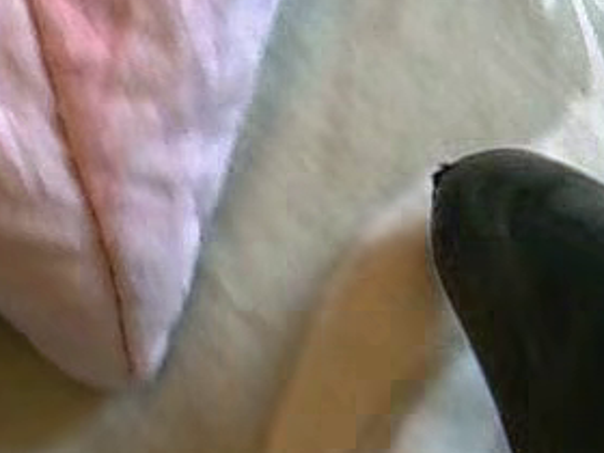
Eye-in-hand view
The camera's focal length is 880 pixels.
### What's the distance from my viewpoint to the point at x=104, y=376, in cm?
9.4 cm from the camera.

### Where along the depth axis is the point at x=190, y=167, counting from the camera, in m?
Maybe 0.081 m.

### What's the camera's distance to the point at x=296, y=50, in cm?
It's roughly 11.1 cm from the lens.

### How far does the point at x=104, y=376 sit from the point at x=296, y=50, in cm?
Around 4.7 cm, point to point.

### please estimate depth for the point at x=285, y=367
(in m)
0.105 m.

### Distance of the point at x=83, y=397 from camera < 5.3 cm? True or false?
false

